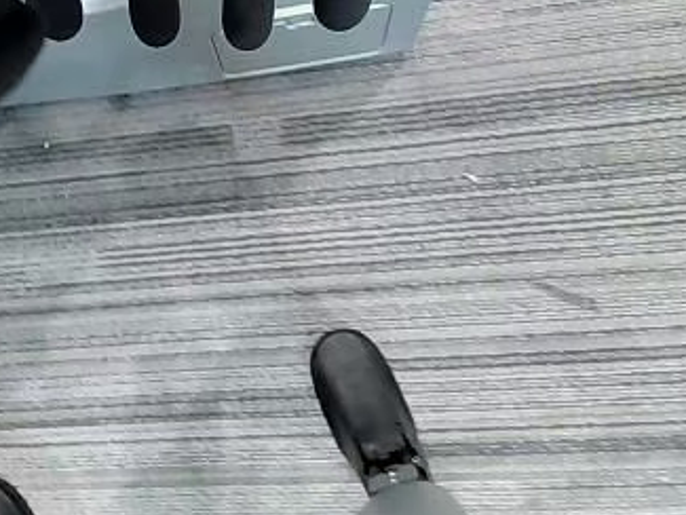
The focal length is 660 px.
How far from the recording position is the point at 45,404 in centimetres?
55.6

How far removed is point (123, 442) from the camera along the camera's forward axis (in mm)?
562

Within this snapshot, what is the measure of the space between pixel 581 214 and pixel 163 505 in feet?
1.398

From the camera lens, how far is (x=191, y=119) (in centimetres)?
58.7

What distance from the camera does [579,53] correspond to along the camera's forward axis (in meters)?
0.623

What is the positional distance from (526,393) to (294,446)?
0.192m

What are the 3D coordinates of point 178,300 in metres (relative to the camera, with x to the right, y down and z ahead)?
(-0.143, 0.039, 0.573)

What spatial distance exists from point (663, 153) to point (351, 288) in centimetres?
28.0

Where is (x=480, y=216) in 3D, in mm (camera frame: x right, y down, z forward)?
(112, -37, 606)

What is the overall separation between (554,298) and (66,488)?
17.28 inches

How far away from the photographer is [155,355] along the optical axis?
1.862 ft

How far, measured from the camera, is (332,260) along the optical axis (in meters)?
0.593

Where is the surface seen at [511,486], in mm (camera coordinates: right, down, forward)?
(128, 180, 594)

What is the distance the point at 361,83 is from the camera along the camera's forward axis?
1.994 feet

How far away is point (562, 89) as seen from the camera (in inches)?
24.39

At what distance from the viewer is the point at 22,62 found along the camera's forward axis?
2.61 inches

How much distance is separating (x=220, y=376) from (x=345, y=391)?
0.347 feet

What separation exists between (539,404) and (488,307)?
0.084 meters
